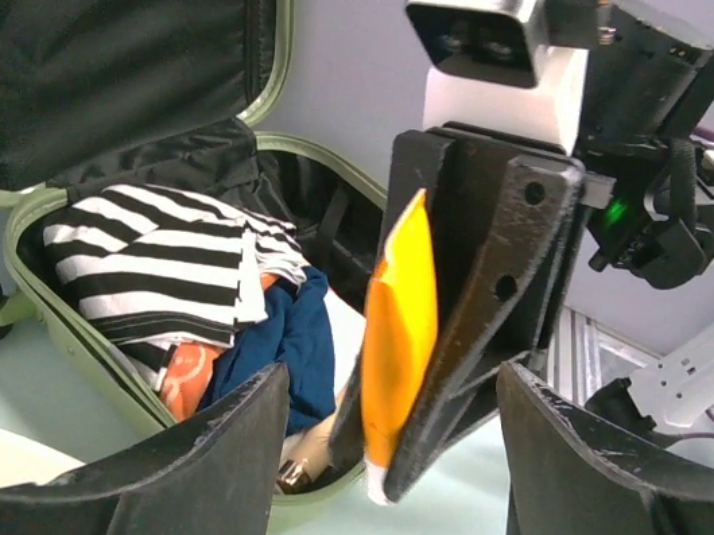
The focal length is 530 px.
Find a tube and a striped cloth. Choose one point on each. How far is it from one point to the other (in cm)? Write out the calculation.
Tube: pixel (400, 336), depth ≈ 16.0 cm
Striped cloth: pixel (165, 262), depth ≈ 45.9 cm
Gap across the image ≈ 20.9 cm
Depth gap = 45.9 − 16.0 = 29.9 cm
Distance = √(gap across the image² + depth gap²) = √(20.9² + 29.9²) = 36.5 cm
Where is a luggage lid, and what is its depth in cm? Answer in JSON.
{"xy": [97, 53], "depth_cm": 49.5}
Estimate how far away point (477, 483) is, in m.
0.583
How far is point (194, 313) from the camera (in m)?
0.433
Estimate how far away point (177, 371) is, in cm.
41.1
